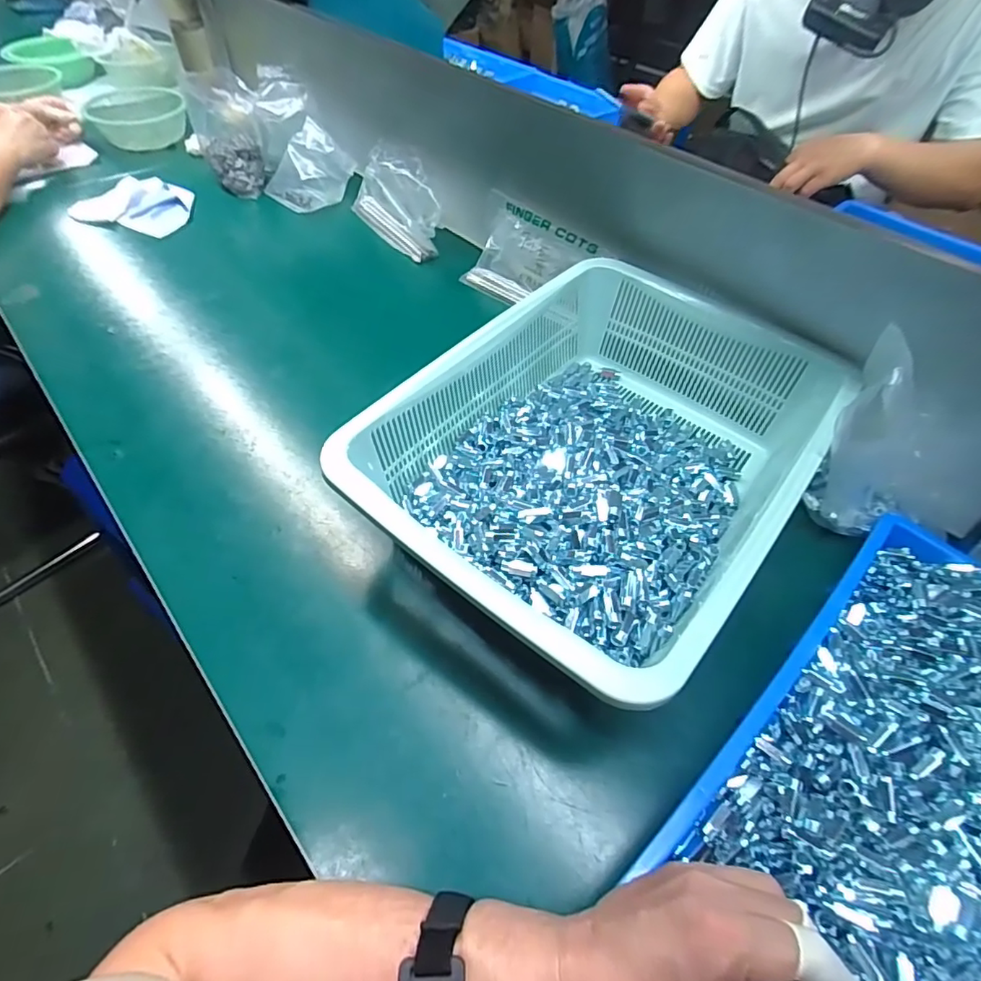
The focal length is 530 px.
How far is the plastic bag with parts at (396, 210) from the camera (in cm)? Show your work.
Edges: (401, 147), (401, 253)
Physical span ≈ 17.1 cm
Apparent span = 253 − 147 = 106 px
Distance = focal length × physical span ÷ apparent span = 530 × 17.1 ÷ 106 = 85.5 cm
